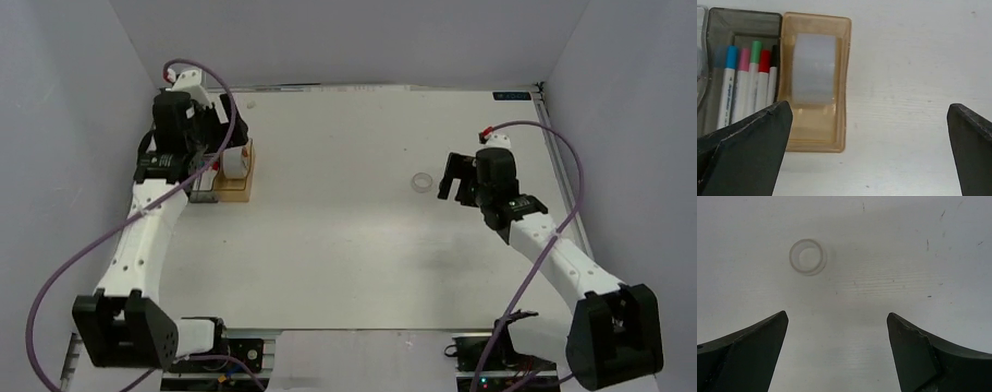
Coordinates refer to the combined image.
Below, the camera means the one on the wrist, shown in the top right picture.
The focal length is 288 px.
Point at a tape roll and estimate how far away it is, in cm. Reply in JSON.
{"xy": [812, 70], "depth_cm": 30.6}
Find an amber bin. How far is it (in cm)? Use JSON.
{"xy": [841, 97], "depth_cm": 38.5}
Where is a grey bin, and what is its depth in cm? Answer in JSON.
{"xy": [744, 16], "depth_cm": 33.2}
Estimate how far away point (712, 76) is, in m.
0.340
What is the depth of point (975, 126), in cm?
10.7
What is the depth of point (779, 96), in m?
0.345
